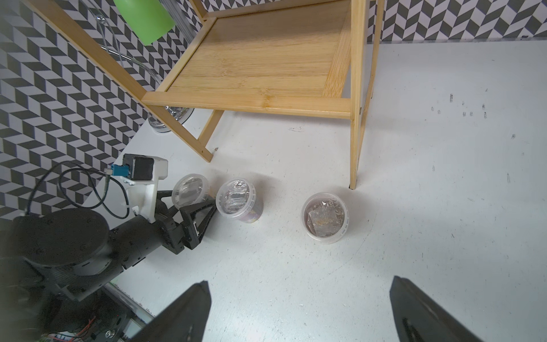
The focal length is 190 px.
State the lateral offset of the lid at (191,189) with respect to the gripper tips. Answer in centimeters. 18.1 cm to the left
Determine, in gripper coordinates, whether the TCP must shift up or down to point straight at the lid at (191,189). down
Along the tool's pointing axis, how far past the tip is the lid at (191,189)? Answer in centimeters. 23.9 cm
